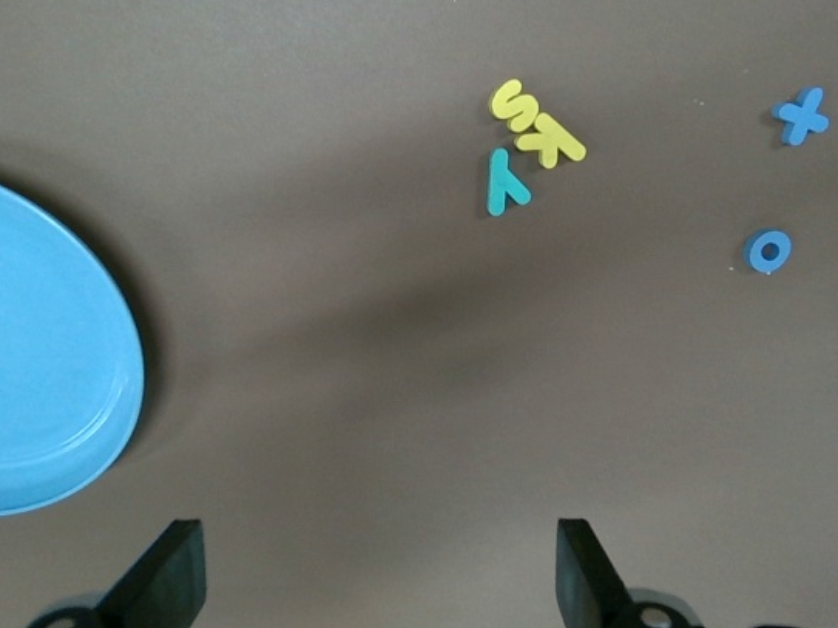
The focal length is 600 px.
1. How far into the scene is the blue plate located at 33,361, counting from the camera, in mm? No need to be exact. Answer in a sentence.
The z-distance from the camera to the blue plate located at 33,361 is 319 millimeters.
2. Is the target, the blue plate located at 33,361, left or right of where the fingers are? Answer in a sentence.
To line up with the blue plate located at 33,361, the gripper must shift left.
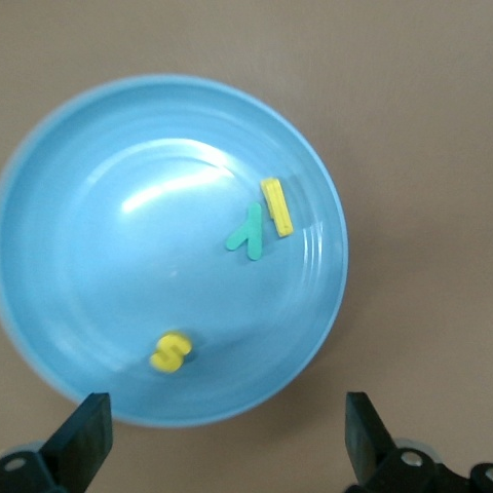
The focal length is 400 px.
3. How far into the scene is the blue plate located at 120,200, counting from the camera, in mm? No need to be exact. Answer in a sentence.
The z-distance from the camera to the blue plate located at 120,200 is 233 millimeters.
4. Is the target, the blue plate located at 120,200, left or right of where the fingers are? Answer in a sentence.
To line up with the blue plate located at 120,200, the gripper must shift left.
